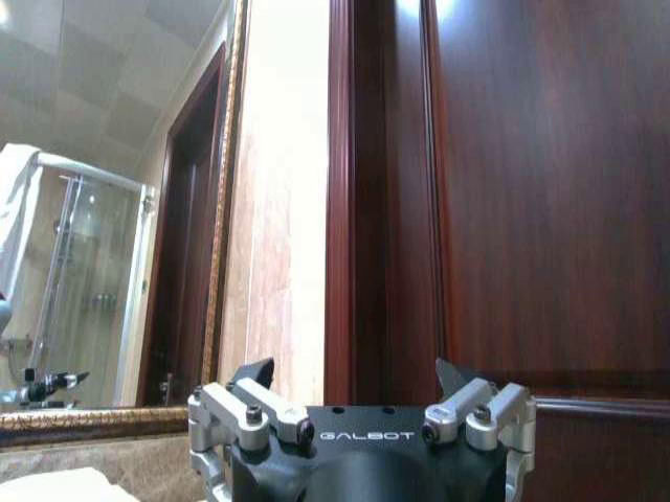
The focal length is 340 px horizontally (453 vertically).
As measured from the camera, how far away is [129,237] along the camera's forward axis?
82.19 inches

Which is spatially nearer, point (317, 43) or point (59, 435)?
point (59, 435)

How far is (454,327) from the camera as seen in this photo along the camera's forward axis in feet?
2.061

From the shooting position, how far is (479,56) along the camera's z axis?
68.5cm

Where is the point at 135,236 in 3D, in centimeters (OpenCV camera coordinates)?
(-125.6, -9.0, 210.4)

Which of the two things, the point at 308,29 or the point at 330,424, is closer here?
the point at 330,424

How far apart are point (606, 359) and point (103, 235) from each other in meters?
2.163

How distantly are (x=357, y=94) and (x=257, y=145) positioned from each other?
44.8cm

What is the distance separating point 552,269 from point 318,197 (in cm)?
54.6

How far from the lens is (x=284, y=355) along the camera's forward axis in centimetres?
87.3

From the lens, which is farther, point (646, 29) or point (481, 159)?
point (481, 159)

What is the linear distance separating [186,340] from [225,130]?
0.865m

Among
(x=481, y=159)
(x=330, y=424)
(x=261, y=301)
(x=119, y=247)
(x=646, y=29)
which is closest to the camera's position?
(x=330, y=424)

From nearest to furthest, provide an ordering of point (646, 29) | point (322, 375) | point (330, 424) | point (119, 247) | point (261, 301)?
point (330, 424) → point (646, 29) → point (322, 375) → point (261, 301) → point (119, 247)

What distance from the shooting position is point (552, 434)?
1.610 ft

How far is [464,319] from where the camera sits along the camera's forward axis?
2.024ft

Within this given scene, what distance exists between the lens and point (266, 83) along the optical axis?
1.115m

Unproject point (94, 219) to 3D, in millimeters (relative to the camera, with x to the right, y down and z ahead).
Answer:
(-1299, -148, 1810)

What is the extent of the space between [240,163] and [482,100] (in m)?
0.694

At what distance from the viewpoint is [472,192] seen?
2.124 ft

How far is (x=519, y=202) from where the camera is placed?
0.581 metres

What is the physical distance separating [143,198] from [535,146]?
2.145 meters

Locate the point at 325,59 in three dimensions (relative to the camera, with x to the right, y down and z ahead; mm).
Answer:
(-41, -417, 966)
